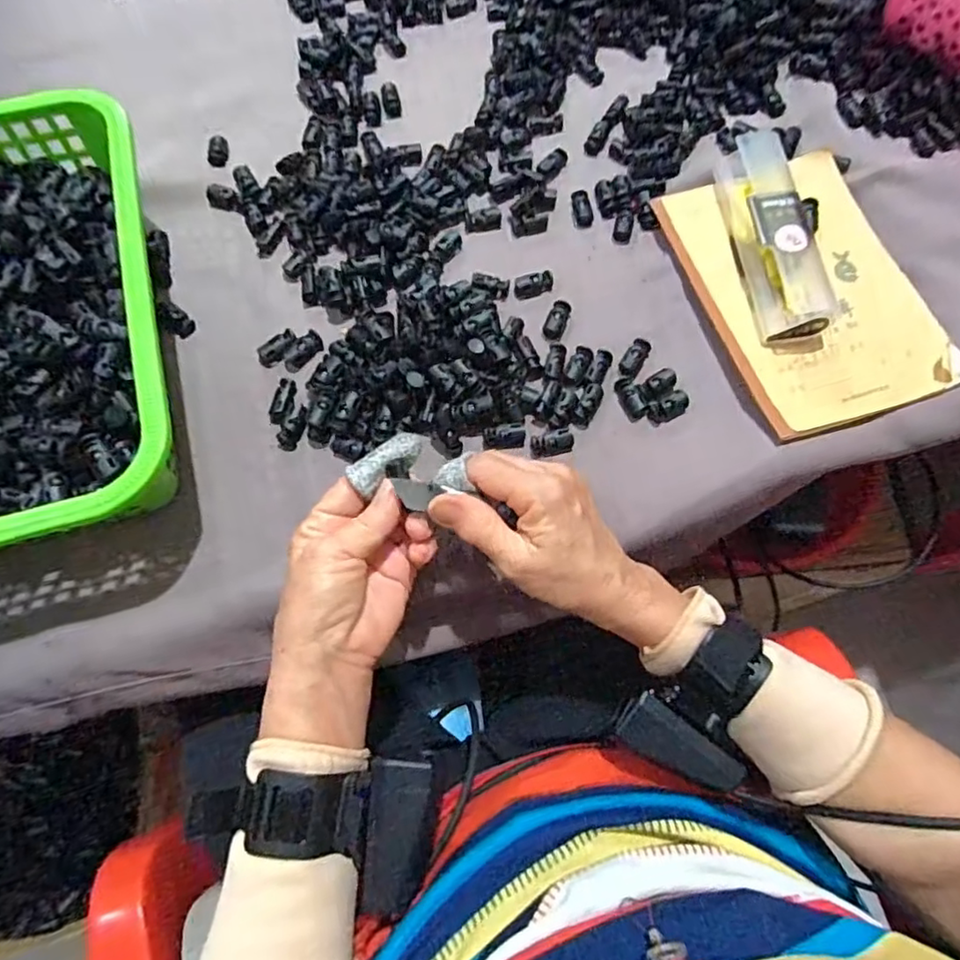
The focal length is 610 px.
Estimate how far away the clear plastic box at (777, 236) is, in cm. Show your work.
Opposite edges: (744, 133), (804, 338)
Physical size ≈ 15.0 cm
Apparent size = sqrt((804 - 744)^2 + (338 - 133)^2) = 214 px
Depth = focal length * physical size / apparent size = 610 * 15.0 / 214 = 42.8 cm
